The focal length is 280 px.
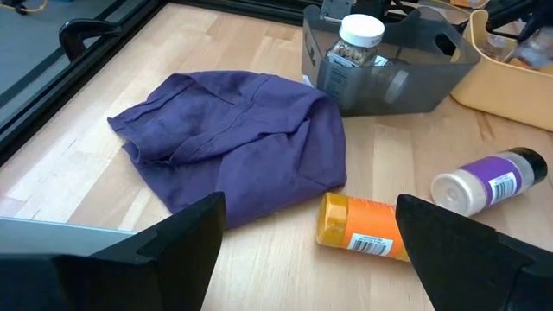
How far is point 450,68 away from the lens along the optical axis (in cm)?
32.2

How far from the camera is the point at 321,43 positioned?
321 millimetres

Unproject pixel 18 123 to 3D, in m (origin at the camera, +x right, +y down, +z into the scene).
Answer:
(-0.281, -0.037, 0.298)

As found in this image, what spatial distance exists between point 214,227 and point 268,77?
0.948ft

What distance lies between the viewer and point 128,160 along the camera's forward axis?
0.992 feet

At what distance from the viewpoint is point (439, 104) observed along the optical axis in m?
0.40

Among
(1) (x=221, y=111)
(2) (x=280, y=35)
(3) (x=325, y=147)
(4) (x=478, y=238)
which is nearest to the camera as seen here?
(4) (x=478, y=238)

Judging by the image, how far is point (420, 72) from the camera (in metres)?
0.32

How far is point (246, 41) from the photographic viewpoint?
1.485 ft

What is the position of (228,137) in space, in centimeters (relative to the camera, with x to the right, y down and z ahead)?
(-5.6, -2.3, 31.0)

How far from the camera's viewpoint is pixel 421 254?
0.292 ft

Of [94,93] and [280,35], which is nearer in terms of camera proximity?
[94,93]

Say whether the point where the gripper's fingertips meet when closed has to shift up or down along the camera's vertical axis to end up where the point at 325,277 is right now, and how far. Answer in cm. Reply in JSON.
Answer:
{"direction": "down", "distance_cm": 8.6}

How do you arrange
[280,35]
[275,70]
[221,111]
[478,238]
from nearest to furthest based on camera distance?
[478,238]
[221,111]
[275,70]
[280,35]

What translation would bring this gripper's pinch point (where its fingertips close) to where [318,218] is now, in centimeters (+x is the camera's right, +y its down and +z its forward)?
(2.6, 3.7, 15.1)

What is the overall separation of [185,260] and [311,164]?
0.22 metres

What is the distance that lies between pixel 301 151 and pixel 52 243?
8.69 inches

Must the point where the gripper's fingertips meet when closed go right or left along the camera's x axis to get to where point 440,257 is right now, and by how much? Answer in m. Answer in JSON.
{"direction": "right", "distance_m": 0.036}

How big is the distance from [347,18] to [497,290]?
300mm

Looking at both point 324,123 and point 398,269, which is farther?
point 324,123

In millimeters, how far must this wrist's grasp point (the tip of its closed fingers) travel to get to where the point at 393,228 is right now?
154

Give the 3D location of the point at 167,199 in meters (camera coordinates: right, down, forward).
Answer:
(-0.109, 0.040, 0.272)

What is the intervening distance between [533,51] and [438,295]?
0.39 meters

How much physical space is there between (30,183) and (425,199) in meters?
0.41

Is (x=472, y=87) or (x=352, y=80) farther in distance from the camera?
(x=472, y=87)

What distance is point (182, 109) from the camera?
33.6 centimetres

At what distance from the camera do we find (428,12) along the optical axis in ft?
1.34
